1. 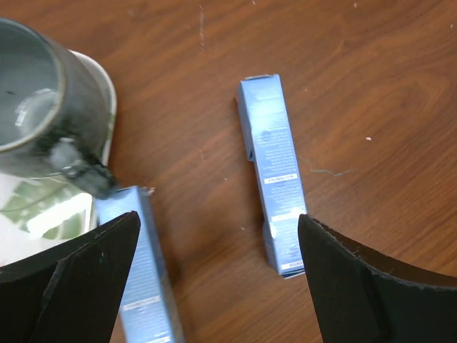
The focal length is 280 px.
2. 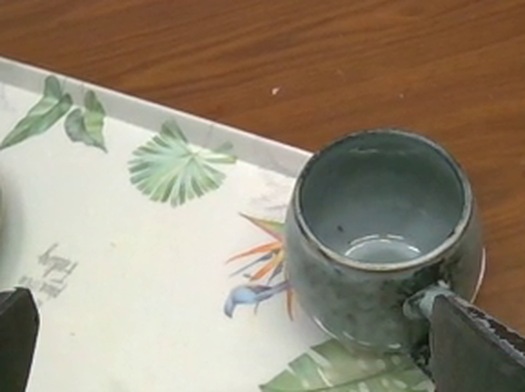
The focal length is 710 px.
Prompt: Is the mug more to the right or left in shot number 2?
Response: right

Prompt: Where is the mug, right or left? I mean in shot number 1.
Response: left

